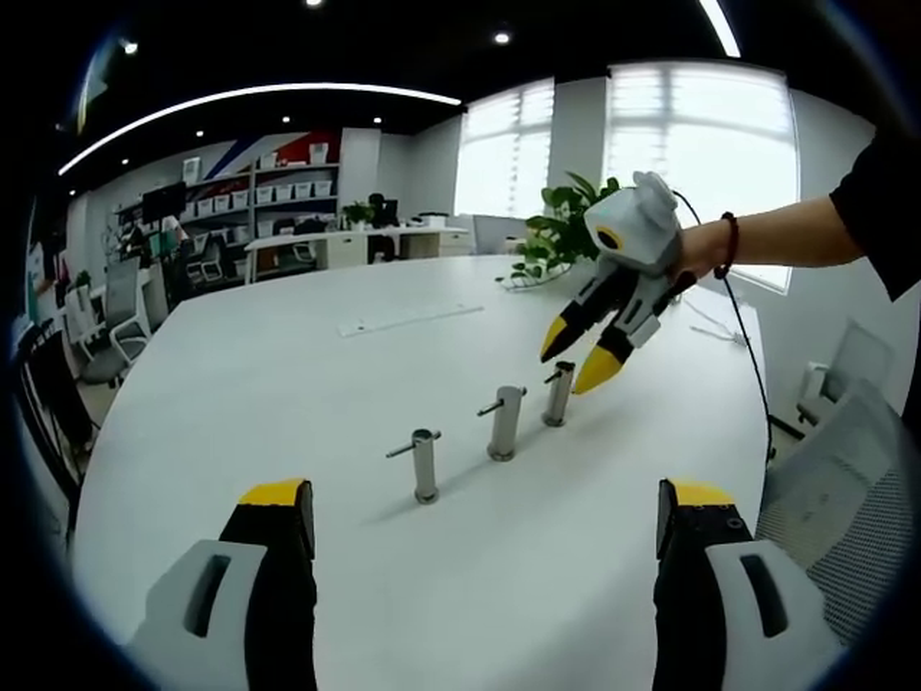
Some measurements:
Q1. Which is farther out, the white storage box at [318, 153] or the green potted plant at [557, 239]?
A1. The white storage box.

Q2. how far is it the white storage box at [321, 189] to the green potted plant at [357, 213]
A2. About 215.8 cm.

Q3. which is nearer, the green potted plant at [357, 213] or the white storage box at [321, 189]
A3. The green potted plant.

